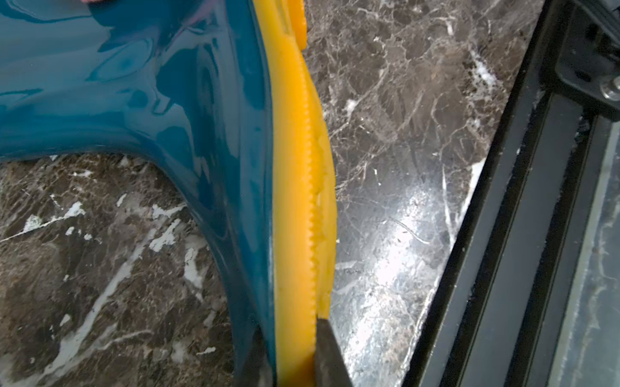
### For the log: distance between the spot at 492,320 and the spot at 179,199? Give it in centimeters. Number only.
17.9

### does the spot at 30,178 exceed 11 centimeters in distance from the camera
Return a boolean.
true

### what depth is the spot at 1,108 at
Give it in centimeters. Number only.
12.7

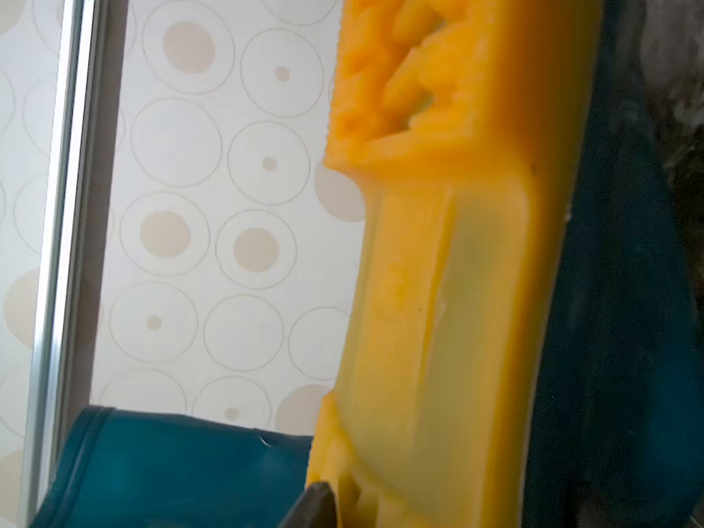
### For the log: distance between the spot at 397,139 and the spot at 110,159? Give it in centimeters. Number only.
63.2

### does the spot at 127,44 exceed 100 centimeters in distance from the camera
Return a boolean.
false

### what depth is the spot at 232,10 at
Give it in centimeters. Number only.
60.2

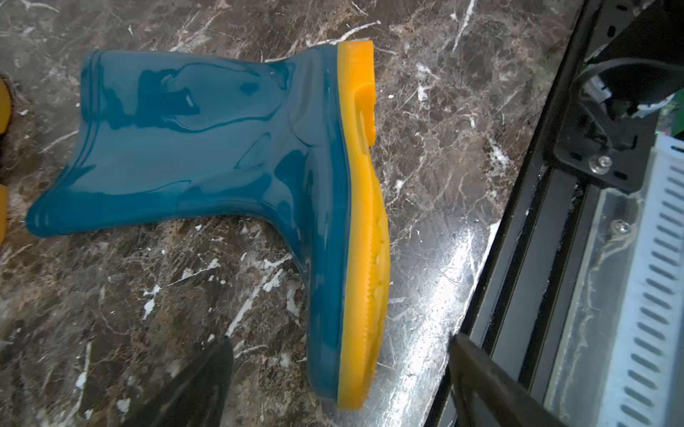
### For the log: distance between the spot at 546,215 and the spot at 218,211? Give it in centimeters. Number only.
26.7

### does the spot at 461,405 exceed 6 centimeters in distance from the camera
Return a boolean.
true

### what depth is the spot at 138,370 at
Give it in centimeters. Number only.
17.9

